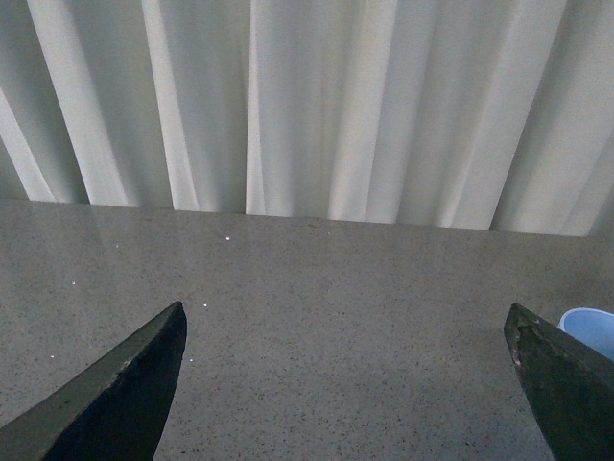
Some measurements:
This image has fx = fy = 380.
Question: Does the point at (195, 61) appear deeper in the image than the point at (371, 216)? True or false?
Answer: false

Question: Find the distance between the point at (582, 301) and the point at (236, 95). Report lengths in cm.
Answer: 57.3 cm

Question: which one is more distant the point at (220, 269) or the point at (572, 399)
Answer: the point at (220, 269)

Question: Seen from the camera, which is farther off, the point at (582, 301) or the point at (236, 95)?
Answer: the point at (236, 95)

